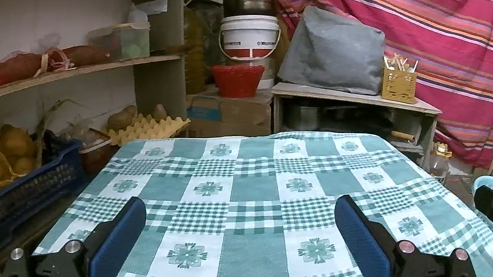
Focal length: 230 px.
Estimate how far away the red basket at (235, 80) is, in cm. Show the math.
Physical size: about 18.3 cm
Edges: (215, 81), (259, 81)
Size in pixels = 259 - 215 = 44 px
Distance from the camera = focal length * physical size / size in pixels = 230 * 18.3 / 44 = 95.7 cm
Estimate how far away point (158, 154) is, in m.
0.511
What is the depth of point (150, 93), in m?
0.953
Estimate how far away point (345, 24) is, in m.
0.850
